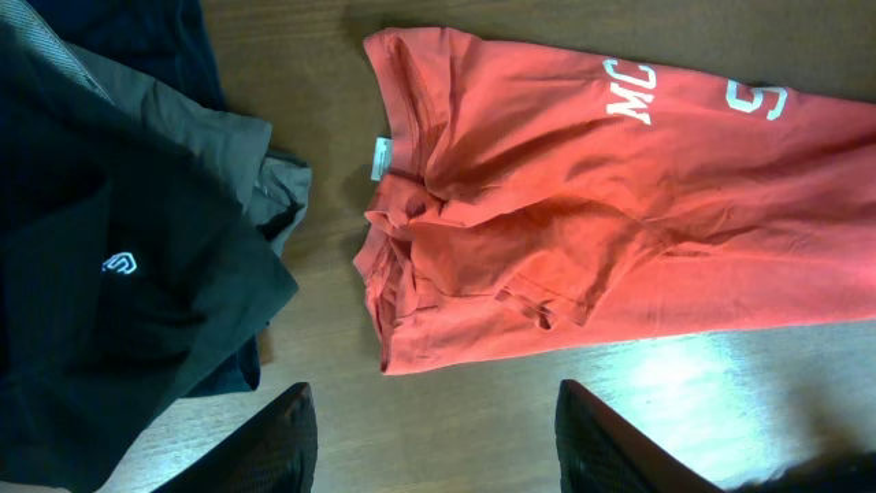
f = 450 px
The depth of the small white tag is 0.350 m.
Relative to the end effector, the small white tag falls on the left.
